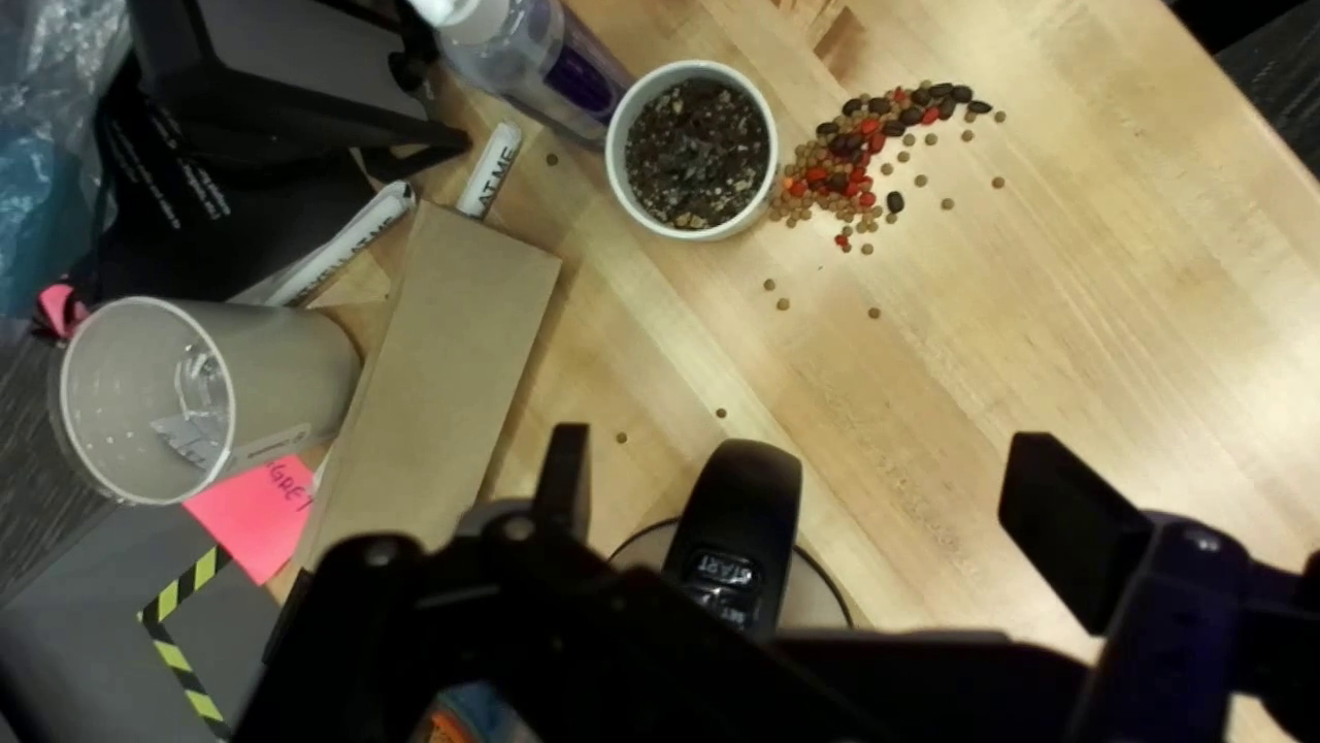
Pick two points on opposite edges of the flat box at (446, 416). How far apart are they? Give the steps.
Physical span ≈ 8.5 cm
Endpoints: (359, 383), (499, 436)
Span in pixels = √((499 - 359)² + (436 - 383)²) = 150 px
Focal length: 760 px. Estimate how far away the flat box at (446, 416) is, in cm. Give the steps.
Depth = focal length × physical span / span in pixels = 760 × 8.5 / 150 = 43.1 cm
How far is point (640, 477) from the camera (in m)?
0.43
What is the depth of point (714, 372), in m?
0.41
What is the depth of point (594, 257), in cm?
42.3
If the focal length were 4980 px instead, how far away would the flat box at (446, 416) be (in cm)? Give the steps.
Depth = focal length × physical span / span in pixels = 4980 × 8.5 / 150 = 282.2 cm
